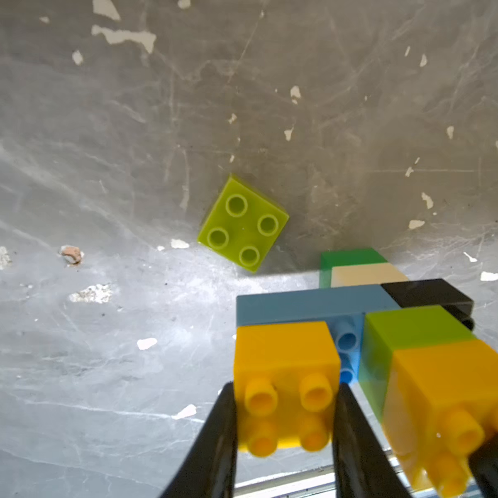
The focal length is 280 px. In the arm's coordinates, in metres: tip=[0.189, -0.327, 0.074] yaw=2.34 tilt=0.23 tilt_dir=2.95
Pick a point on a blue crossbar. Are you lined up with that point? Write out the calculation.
Blue crossbar: pixel (302, 304)
Where the gripper would land: (280, 401)
Offset right in the picture ≈ 0.013 m
Offset up in the picture ≈ 0.024 m
Picture right, in the arm's axes = (cos(yaw), sin(yaw)) = (cos(2.34), sin(2.34)) = (-0.696, 0.718)
Picture up, in the arm's axes = (-sin(yaw), cos(yaw)) = (-0.718, -0.696)
Move = offset right * picture right + offset up * picture up = 0.013 * (-0.696, 0.718) + 0.024 * (-0.718, -0.696) = (-0.026, -0.007) m
Goal = tip + move = (0.189, -0.327) + (-0.026, -0.007) = (0.163, -0.334) m
Distance to move = sqrt((-0.026)^2 + (-0.007)^2) = 0.027 m
Lined up (within 0.02 m)? 0.027 >= 0.02, so no
